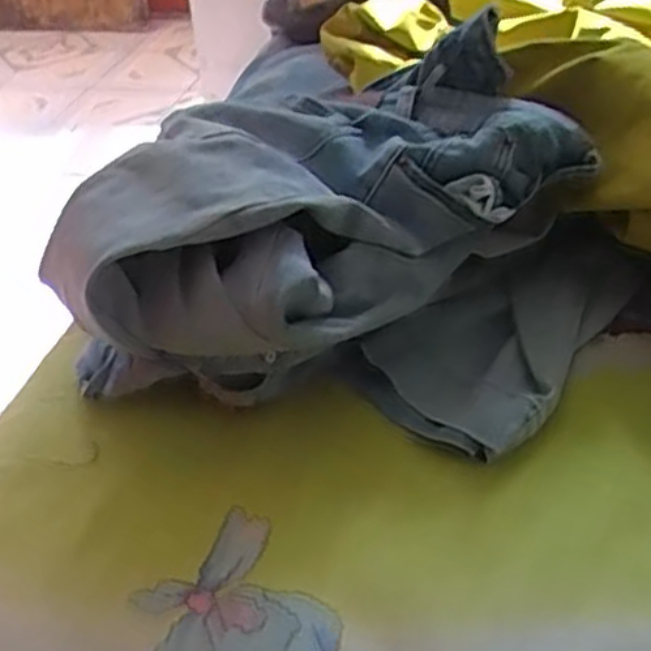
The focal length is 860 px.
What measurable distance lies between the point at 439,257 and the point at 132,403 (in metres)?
0.235

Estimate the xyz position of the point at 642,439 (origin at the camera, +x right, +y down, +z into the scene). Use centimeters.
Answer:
(19.9, 7.2, 55.1)

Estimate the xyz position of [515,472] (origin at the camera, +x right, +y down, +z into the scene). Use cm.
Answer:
(11.8, 9.2, 54.0)

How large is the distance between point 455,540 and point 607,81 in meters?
0.337

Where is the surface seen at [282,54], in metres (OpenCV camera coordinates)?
(-0.054, -0.335, 1.072)

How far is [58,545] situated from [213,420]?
5.40 inches

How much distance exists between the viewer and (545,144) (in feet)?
1.921

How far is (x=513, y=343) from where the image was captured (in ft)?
2.050

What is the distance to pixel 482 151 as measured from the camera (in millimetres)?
579

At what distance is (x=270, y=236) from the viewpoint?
529mm

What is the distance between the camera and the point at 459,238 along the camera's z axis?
590mm

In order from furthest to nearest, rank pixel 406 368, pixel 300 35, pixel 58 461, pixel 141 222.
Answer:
pixel 300 35
pixel 406 368
pixel 58 461
pixel 141 222

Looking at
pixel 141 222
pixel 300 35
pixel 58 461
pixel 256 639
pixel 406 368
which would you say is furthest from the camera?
pixel 300 35

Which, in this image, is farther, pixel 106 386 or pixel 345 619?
pixel 106 386

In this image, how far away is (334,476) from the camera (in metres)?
0.543

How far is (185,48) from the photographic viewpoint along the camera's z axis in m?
2.683

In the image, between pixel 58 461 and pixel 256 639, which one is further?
pixel 58 461

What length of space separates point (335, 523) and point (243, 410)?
117mm

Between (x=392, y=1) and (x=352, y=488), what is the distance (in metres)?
0.555

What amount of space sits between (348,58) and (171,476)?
1.716 ft

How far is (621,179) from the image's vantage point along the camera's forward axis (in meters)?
0.602

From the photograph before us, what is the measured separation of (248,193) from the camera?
0.529 m

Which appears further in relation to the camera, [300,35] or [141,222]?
[300,35]
